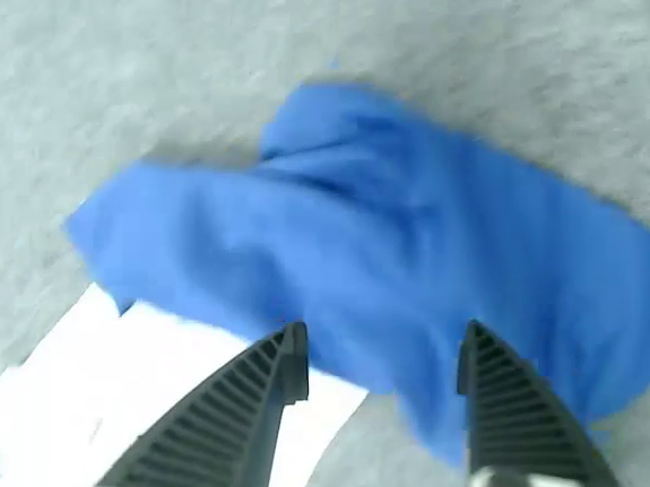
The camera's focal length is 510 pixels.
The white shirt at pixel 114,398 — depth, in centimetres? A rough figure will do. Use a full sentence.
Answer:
Along the camera's viewing axis, the white shirt at pixel 114,398 is 32cm out.
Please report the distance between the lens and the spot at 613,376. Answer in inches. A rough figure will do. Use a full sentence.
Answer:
The depth of the spot at 613,376 is 10in.
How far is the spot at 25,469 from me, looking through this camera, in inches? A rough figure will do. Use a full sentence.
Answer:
Measured from the camera, the spot at 25,469 is 13in away.
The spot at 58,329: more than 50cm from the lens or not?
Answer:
No
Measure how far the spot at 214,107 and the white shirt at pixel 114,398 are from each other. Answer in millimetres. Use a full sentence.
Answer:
The spot at 214,107 and the white shirt at pixel 114,398 sit about 192mm from each other.
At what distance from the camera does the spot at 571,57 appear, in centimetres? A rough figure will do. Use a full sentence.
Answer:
The depth of the spot at 571,57 is 27cm.
